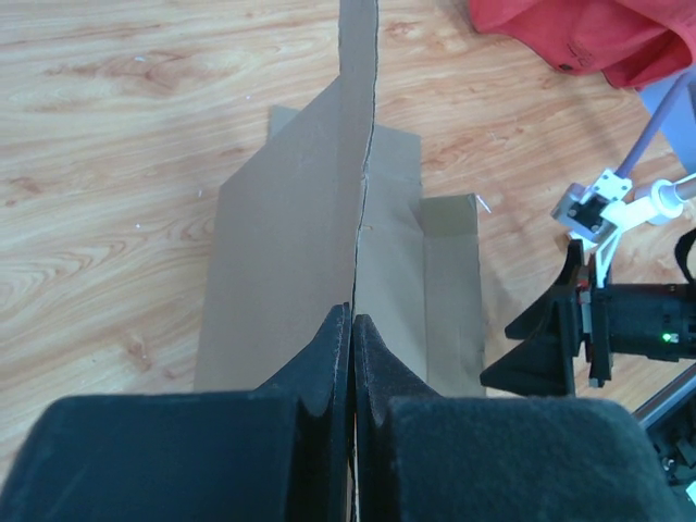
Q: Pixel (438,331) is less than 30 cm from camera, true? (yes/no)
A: no
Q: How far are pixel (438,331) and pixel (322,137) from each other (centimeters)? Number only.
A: 29.1
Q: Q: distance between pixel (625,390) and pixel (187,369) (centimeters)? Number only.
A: 48.6
